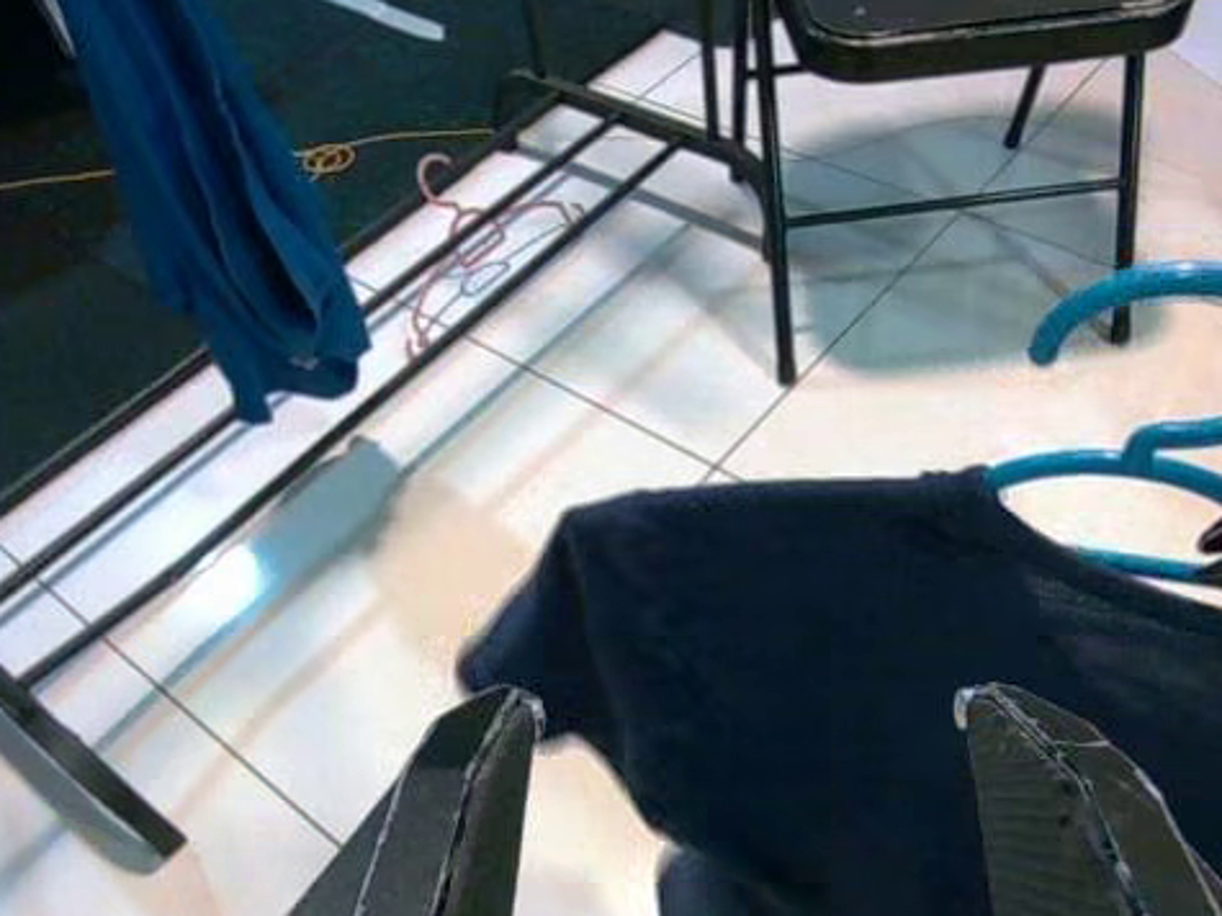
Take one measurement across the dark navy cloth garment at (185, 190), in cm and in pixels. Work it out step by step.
True span ≈ 12.7 cm
Opposite edges: (129, 212), (288, 153)
Span in pixels = sqrt((288 - 129)^2 + (212 - 153)^2) = 170 px
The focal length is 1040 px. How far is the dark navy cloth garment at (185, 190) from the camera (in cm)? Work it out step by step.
Depth = focal length * true span / span in pixels = 1040 * 12.7 / 170 = 77.7 cm
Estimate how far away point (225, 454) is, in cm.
114.9
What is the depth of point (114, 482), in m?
1.133
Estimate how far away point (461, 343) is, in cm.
123.0
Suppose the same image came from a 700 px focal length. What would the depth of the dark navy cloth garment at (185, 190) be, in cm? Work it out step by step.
Depth = focal length * true span / span in pixels = 700 * 12.7 / 170 = 52.3 cm
